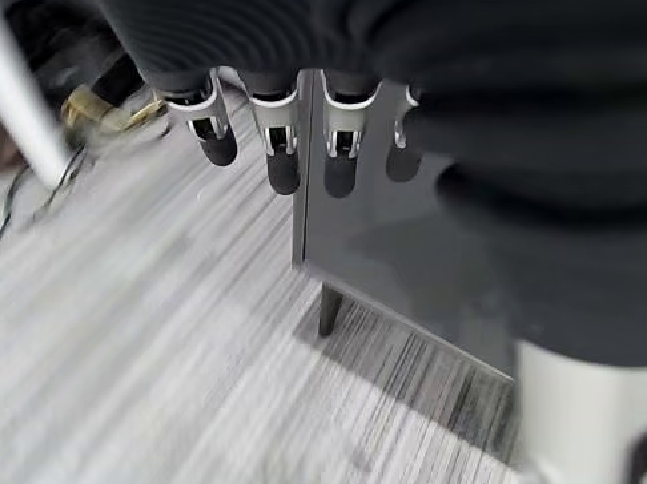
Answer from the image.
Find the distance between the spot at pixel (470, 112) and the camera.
Roughly 60mm from the viewpoint.
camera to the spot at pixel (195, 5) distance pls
That's 67mm.
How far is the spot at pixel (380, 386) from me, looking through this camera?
648mm or so.
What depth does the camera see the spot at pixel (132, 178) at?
It's 852mm away.
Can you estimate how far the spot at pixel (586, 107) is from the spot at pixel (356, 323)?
That's roughly 672mm.
